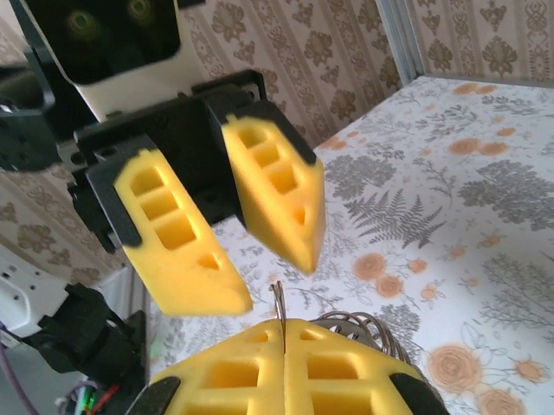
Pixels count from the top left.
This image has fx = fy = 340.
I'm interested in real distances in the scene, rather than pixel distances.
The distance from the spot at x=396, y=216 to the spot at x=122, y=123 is 39.0 cm.
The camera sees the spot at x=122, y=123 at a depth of 13.1 cm.
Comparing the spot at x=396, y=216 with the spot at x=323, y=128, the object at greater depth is the spot at x=323, y=128.
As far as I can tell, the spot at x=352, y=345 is 7.4 cm from the camera.
